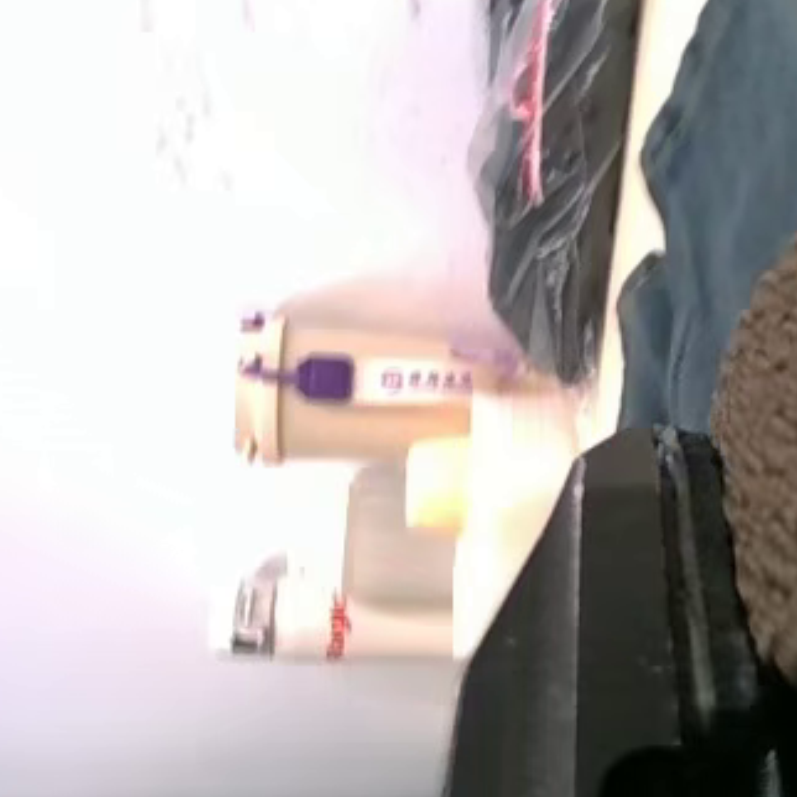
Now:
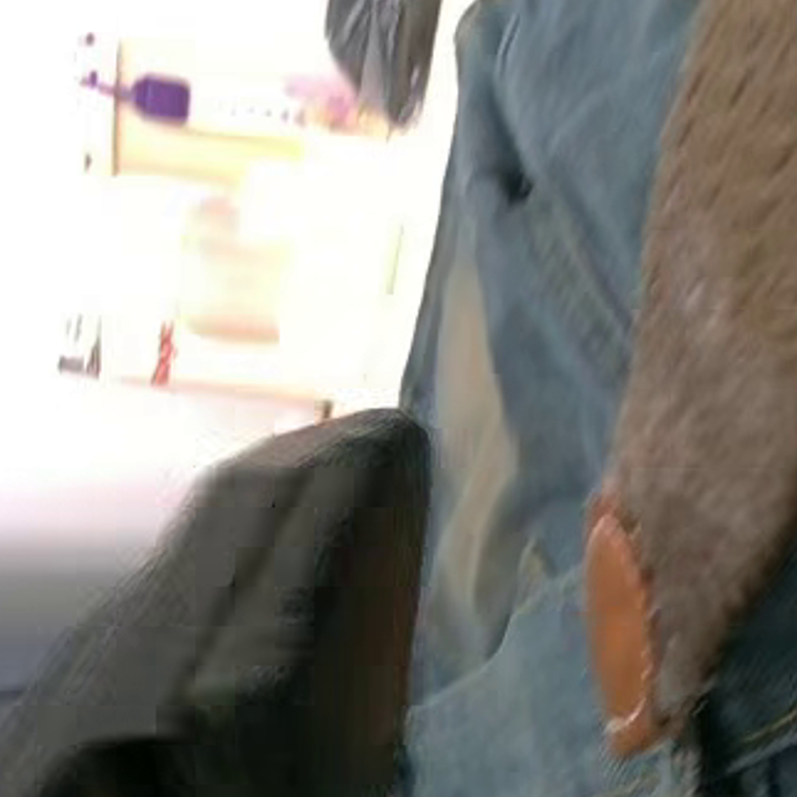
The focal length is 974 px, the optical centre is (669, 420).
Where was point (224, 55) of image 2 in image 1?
[385, 325]
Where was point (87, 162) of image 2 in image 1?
[253, 450]
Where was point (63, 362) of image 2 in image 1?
[237, 642]
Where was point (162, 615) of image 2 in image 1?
on the gripper
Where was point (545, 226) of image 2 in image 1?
hidden
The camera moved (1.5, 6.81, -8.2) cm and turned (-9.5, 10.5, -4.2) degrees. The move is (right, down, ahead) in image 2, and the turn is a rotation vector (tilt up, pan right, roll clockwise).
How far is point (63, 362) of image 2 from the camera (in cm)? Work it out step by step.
Same point in image 1: (237, 642)
Lens distortion: too large to triangulate
Depth by eye ≈ 79.6 cm
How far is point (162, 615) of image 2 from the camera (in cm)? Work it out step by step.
Same point in image 1: it moves with the camera, so can't triangulate
Depth by eye ≈ 6.1 cm
